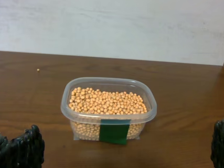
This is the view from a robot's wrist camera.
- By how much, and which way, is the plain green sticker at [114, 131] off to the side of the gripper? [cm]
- left: 1.6 cm
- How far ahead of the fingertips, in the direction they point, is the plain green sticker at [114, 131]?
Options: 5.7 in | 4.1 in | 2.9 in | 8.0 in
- 5.7 in
